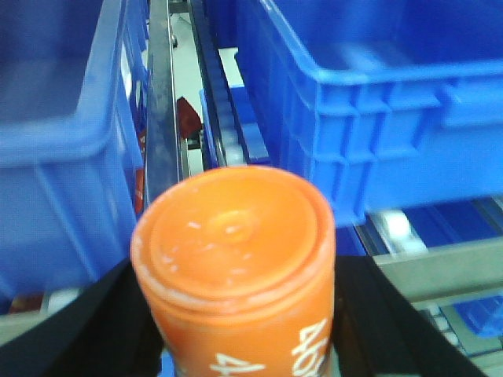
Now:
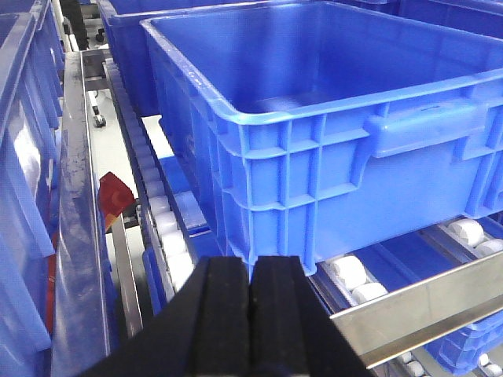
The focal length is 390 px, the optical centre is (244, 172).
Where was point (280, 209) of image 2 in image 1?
[342, 163]
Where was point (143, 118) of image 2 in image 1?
[220, 50]
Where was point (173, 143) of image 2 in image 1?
[247, 80]
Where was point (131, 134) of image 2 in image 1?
[208, 65]
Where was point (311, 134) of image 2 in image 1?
[384, 96]
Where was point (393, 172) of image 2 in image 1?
[458, 142]
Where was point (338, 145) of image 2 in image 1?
[408, 111]
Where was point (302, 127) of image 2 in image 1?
[376, 89]
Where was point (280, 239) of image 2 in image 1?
[337, 188]
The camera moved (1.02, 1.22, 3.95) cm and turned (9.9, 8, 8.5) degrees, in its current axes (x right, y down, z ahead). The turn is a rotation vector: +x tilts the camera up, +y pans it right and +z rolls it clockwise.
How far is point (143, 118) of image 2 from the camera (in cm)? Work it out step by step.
Same point in image 1: (220, 50)
Lens distortion: small
Corrected for the turn = (220, 50) rotated by (-9.9, -8, -8.5) degrees = (154, 128)
Disparity in x = 154 − 143 = 11 px
Pixels from centre = 154 − 244 = -90 px
Depth = (focal length × move right − pixels from centre × move ahead) / disparity = (390 × 1.02 − (-90) × 3.95) / 11 = (397.8 − (-355.5)) / 11 = 753.3 / 11 = 68.5 cm
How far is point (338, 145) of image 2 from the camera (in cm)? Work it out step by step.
Same point in image 1: (408, 111)
Lens distortion: small
Corrected for the turn = (408, 111) rotated by (-9.9, -8, -8.5) degrees = (340, 162)
Disparity in y = 162 − 145 = 17 px
Pixels from centre = 162 − 172 = -10 px
Depth = (focal length × move down − pixels from centre × move ahead) / disparity = (390 × 1.22 − (-10) × 3.95) / 17 = (475.8 − (-39.5)) / 17 = 515.3 / 17 = 30.3 cm
